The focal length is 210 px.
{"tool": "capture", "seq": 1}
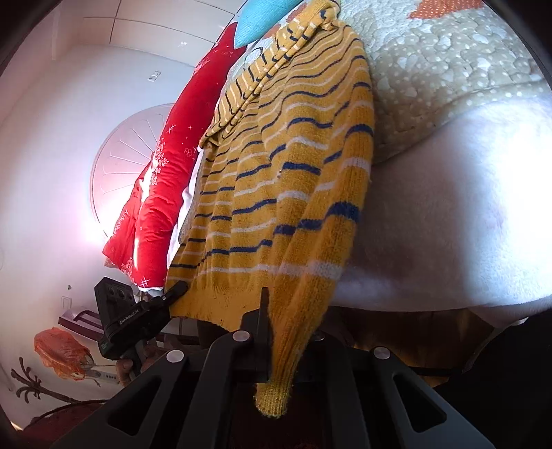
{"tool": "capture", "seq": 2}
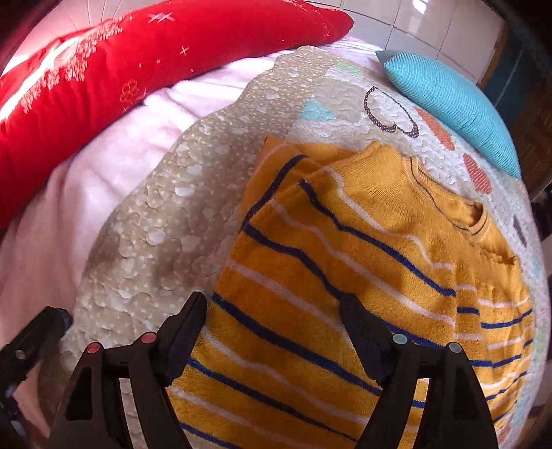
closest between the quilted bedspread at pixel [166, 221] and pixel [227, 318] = pixel [227, 318]
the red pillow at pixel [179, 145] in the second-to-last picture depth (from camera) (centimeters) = 65.2
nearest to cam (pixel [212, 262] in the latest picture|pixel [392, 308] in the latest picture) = pixel [392, 308] in the latest picture
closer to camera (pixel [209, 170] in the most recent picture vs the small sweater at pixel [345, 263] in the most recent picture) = small sweater at pixel [345, 263] in the most recent picture
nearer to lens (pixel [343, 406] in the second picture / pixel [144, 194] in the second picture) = pixel [343, 406] in the second picture
